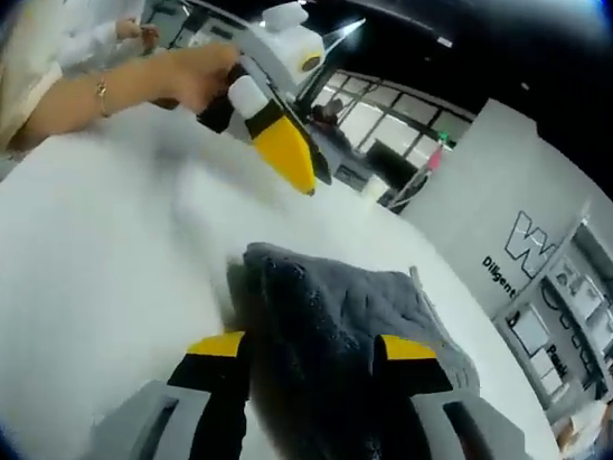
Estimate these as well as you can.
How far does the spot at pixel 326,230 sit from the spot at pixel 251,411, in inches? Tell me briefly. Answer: Going straight from the spot at pixel 251,411 to the spot at pixel 326,230 covers 10.8 in.
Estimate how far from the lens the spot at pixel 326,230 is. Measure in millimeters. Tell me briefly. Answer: The spot at pixel 326,230 lies at roughly 345 mm from the camera.
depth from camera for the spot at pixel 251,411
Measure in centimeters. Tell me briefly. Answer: The estimated depth of the spot at pixel 251,411 from the camera is 9.4 cm.
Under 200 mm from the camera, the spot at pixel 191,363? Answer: yes
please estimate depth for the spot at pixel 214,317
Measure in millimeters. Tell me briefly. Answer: The spot at pixel 214,317 has a depth from the camera of 129 mm.
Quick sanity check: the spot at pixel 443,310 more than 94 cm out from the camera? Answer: no
